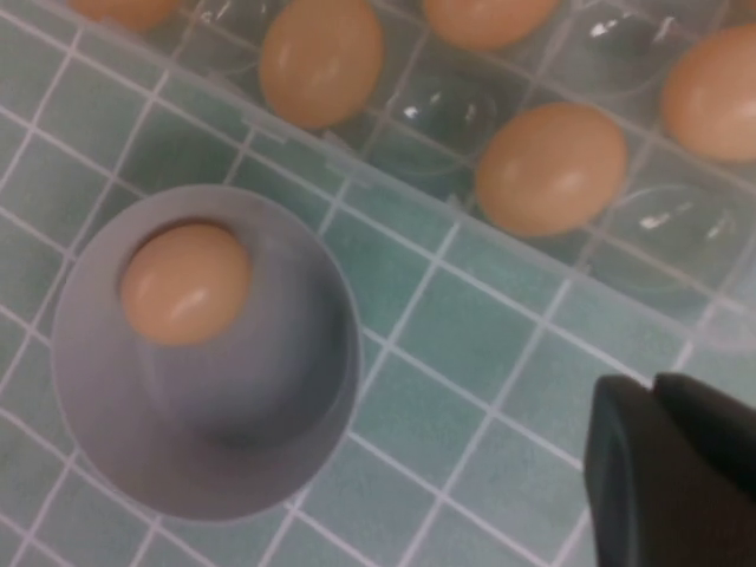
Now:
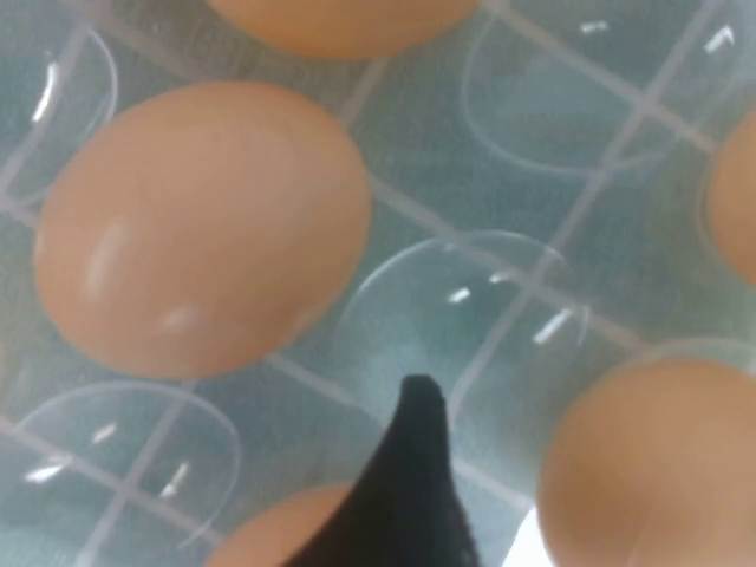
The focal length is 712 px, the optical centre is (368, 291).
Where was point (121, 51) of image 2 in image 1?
out of view
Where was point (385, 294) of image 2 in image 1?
[618, 59]
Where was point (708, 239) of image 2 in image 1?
out of view
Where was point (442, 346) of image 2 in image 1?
[652, 85]
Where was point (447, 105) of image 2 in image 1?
out of view
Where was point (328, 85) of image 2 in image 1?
out of view
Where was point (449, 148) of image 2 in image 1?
out of view
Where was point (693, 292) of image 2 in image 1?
out of view
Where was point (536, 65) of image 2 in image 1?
out of view
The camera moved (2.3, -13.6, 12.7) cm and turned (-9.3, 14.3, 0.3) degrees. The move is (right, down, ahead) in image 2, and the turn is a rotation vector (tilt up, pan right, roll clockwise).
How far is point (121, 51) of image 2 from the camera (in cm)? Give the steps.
Match in image 1: out of view, so can't triangulate
Depth by eye ≈ 14.2 cm
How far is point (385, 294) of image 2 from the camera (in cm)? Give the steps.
Match in image 1: (618, 59)
Lens distortion: small
Corrected for the turn = (618, 59) rotated by (9.3, -14.3, -0.3) degrees = (439, -61)
Shift in y = -61 − 294 = -355 px
Pixels from centre = -61 − 291 = -352 px
Depth = (focal length × move down − pixels from centre × move ahead) ÷ shift = (712 × (-13.6) − (-352) × 12.7) ÷ (-355) = (-9683.2 − (-4470.4)) ÷ (-355) = -5212.8 ÷ (-355) = 14.7 cm
